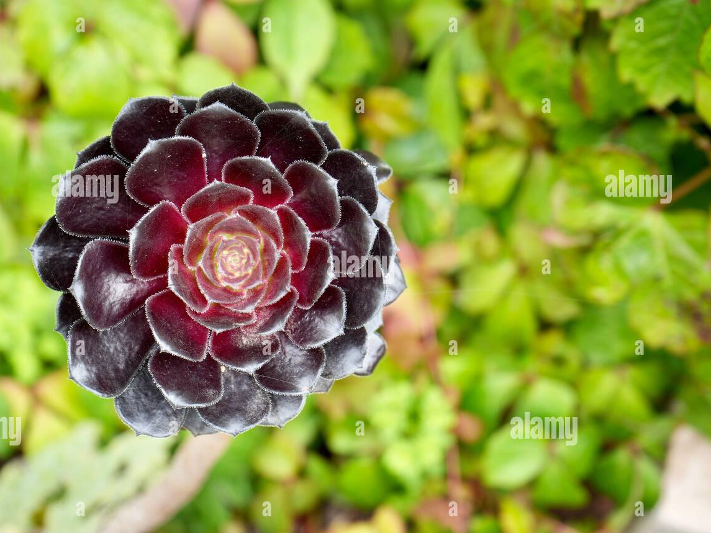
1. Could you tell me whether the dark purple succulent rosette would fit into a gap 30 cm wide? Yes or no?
yes
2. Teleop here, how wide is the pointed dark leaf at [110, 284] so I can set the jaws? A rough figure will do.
Around 4 cm across.
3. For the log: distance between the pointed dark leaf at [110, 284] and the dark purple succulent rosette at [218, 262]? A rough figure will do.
Best guess: 5 cm.
